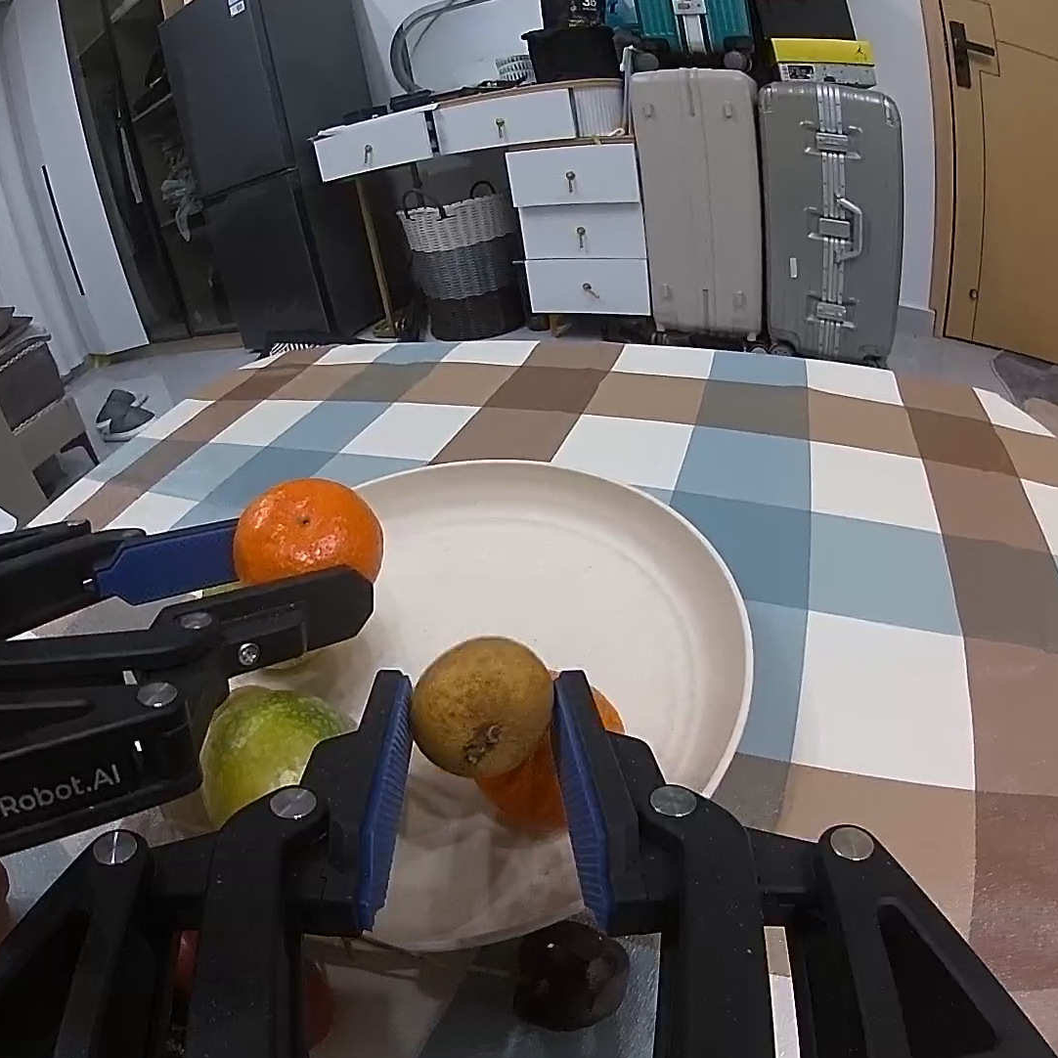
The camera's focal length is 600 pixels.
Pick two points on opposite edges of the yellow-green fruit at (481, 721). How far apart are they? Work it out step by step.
Real size ≈ 2.7 cm
Edge pixels: (481, 638), (481, 776)
Apparent size = 776 − 638 = 138 px
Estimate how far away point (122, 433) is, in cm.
188.2
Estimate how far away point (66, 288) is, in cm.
268.4
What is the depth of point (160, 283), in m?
2.55
